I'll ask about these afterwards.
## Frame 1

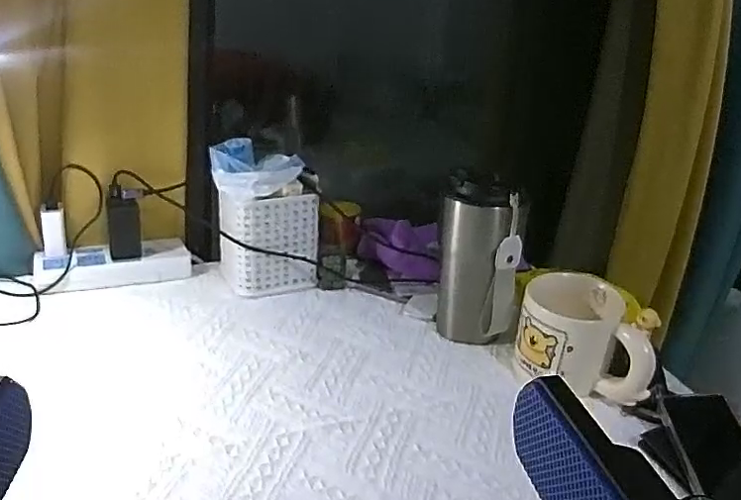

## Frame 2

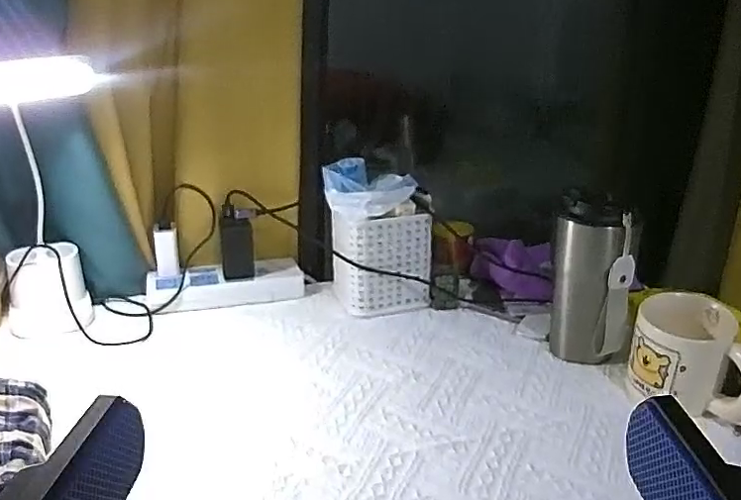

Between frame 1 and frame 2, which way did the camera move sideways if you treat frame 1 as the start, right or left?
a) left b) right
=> a)
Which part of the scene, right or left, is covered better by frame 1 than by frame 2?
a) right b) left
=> a)
